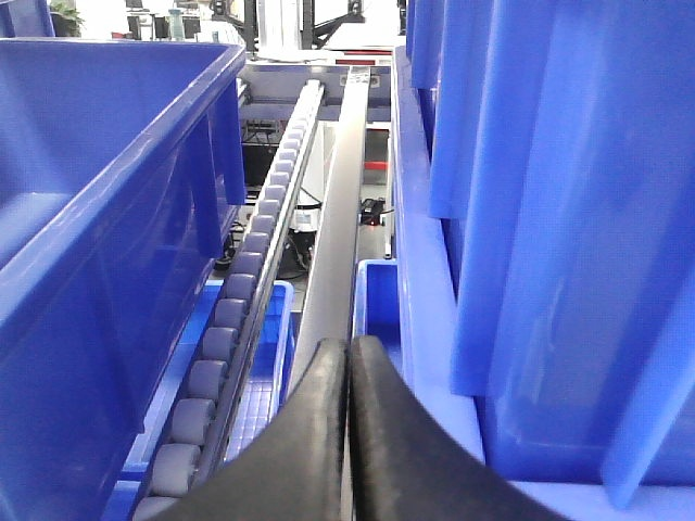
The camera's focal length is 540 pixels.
Query: If I drew a straight line from the point at column 242, row 187 to the point at column 616, row 135, how long would it be?
1: 15 centimeters
2: 28 centimeters
3: 8 centimeters
4: 52 centimeters
Result: 4
Query: what depth is the point at column 616, row 135 at
1: 9 centimeters
2: 5 centimeters
3: 17 centimeters
4: 3 centimeters
Result: 1
Query: Which one's further back, the point at column 432, row 274 or the point at column 631, row 124?
1: the point at column 631, row 124
2: the point at column 432, row 274
Result: 2
Query: Of the point at column 496, row 229 and the point at column 342, row 111, which has the smaller depth?
1: the point at column 496, row 229
2: the point at column 342, row 111
Result: 1
